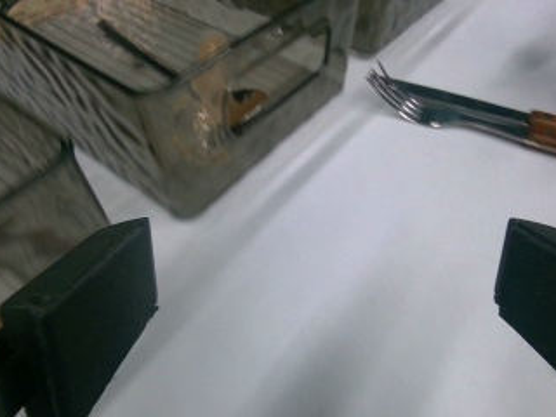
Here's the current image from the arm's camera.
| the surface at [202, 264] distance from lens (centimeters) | 18 |
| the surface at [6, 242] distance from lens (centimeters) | 11 |
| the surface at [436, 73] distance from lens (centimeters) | 27 |
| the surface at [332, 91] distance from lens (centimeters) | 25 |
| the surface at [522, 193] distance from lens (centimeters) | 21 |
